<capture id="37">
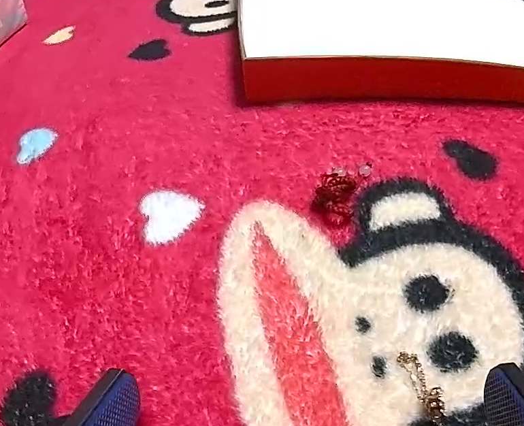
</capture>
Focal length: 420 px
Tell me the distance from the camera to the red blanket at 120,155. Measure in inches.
8.6
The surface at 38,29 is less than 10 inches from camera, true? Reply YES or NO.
NO.
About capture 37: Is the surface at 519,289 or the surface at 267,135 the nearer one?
surface at 519,289
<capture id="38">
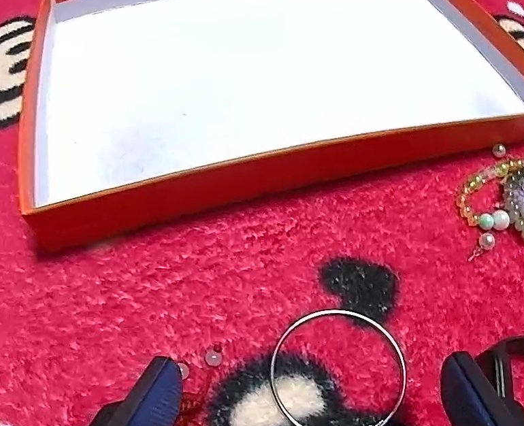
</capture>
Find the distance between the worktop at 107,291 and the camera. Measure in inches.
6.0
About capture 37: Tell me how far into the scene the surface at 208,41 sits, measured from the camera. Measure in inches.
11.3
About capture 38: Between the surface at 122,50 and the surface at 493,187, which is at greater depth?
surface at 122,50
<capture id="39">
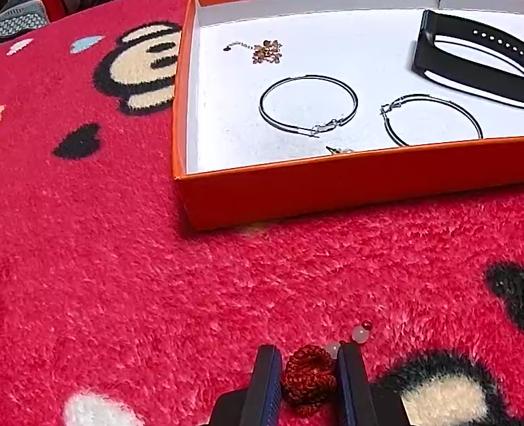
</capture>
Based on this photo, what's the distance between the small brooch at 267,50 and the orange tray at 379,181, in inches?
5.4
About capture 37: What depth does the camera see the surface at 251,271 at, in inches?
6.7
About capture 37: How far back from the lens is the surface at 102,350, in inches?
6.0
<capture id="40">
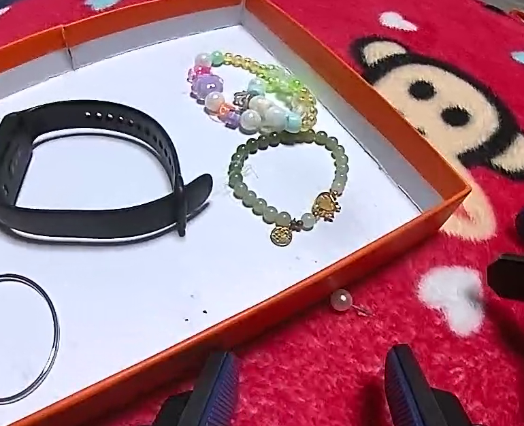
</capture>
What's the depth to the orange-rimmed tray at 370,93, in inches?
7.1
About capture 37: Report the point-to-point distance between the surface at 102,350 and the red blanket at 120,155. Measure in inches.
4.3
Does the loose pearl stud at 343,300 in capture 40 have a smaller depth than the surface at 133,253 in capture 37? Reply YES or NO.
YES.
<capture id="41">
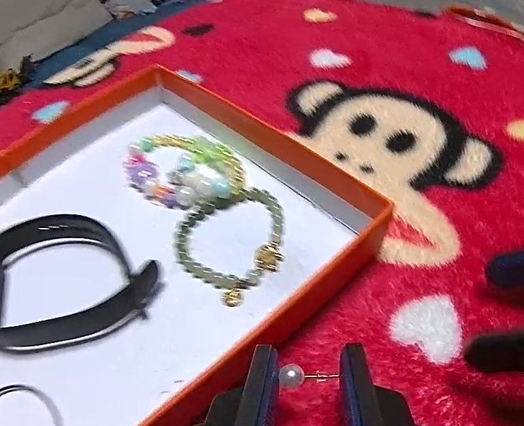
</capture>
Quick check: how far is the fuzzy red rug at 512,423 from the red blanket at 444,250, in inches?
3.4
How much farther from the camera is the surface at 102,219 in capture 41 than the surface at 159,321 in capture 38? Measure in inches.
2.4
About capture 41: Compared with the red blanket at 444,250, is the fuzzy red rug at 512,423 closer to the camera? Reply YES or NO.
YES.
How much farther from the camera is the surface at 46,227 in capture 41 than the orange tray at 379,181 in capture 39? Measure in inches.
1.5
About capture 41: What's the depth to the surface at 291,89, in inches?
10.8
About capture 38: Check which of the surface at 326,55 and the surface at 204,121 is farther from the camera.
surface at 326,55
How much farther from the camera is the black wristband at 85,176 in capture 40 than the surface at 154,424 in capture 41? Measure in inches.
2.3
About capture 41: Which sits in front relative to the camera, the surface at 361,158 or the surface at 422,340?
surface at 422,340
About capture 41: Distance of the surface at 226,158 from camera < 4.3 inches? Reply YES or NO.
NO.
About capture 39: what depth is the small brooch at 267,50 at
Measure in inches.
9.7
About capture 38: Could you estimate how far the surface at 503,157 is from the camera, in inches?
8.2
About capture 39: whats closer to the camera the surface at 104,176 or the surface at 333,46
surface at 104,176
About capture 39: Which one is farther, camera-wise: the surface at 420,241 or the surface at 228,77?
surface at 228,77
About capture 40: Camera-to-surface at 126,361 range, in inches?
5.0
